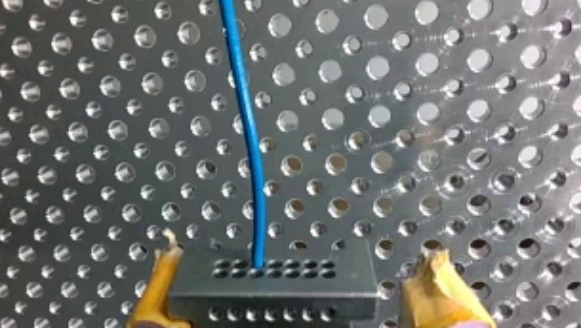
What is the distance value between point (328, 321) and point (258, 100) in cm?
15.3

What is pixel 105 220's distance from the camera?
280mm

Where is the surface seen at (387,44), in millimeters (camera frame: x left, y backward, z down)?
(-40, -237, -49)

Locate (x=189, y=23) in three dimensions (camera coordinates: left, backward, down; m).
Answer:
(0.043, -0.250, -0.060)

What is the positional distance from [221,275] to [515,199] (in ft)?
0.56

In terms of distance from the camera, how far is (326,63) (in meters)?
0.24

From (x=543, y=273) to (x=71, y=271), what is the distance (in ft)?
0.74

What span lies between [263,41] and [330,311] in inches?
6.19

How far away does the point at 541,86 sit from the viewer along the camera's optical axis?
0.756ft

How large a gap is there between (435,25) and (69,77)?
163mm

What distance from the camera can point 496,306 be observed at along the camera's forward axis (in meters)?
0.26

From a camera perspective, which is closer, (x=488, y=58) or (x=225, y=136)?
(x=488, y=58)

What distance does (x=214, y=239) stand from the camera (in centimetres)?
27.2

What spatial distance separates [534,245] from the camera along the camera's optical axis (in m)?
0.25

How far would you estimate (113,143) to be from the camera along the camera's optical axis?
27.0 cm

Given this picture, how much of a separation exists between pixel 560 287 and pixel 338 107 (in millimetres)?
124

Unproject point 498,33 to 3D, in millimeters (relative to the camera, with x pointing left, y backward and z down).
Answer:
(-82, -229, -51)

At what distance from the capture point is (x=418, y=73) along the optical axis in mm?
238

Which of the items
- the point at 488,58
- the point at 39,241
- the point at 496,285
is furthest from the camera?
the point at 39,241

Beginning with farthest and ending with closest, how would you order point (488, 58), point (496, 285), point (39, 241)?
point (39, 241) → point (496, 285) → point (488, 58)

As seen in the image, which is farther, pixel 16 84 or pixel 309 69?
pixel 16 84

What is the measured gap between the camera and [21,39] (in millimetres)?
266

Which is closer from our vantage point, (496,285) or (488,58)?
(488,58)
